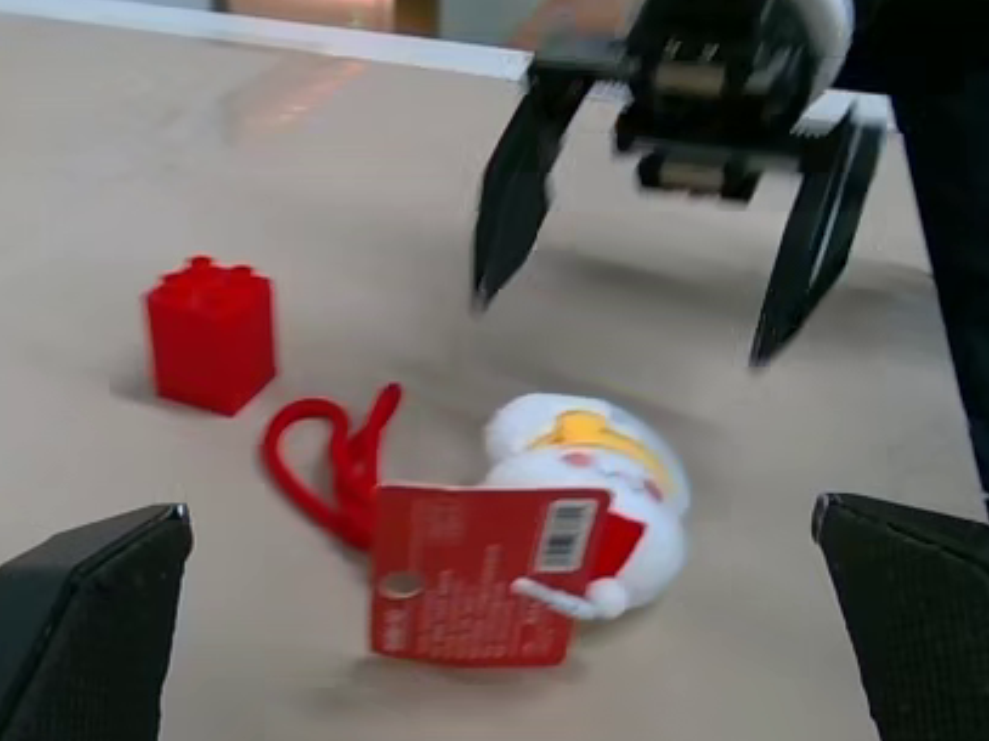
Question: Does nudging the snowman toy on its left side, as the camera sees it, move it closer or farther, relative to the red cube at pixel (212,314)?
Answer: farther

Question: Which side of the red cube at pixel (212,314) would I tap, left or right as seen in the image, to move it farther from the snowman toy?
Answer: right

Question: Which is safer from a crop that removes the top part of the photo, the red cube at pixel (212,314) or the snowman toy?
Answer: the snowman toy

